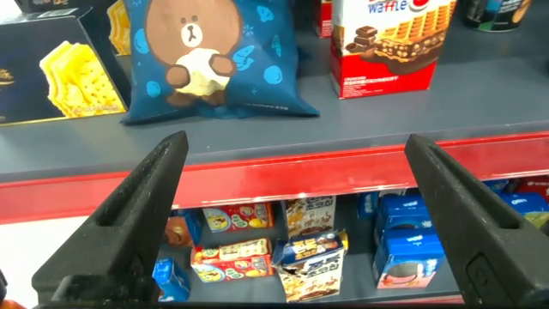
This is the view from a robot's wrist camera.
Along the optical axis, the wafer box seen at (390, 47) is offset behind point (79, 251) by 200 millimeters.
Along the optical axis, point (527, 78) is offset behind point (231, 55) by 74 millimeters.
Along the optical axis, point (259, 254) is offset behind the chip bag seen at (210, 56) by 264 millimeters.
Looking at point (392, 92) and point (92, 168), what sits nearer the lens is point (92, 168).
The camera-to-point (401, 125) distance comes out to 268 millimeters.
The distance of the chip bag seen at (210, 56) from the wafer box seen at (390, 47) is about 166 millimeters.
